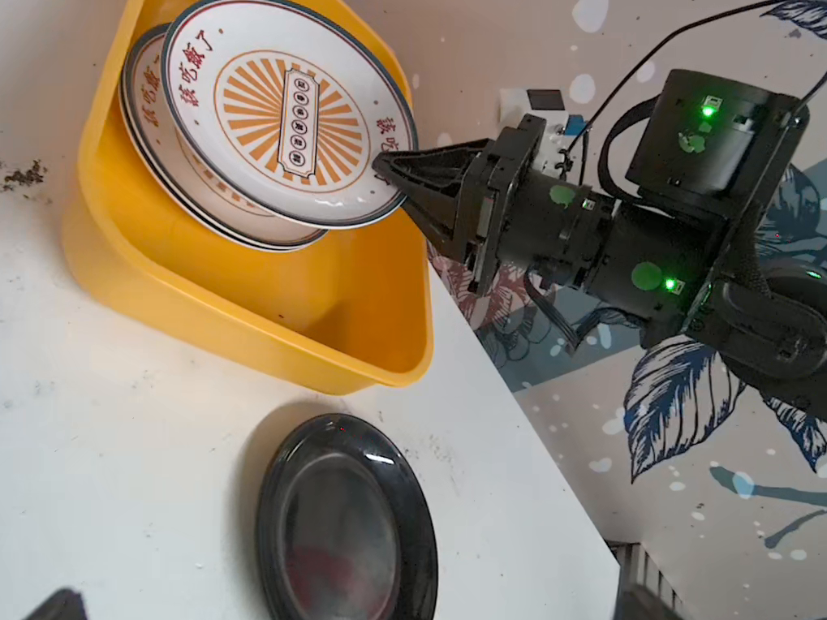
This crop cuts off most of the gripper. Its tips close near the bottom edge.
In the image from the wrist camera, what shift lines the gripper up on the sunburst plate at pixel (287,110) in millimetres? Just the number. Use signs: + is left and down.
(36, -28)

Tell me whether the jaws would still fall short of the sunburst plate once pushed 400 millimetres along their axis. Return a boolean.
false

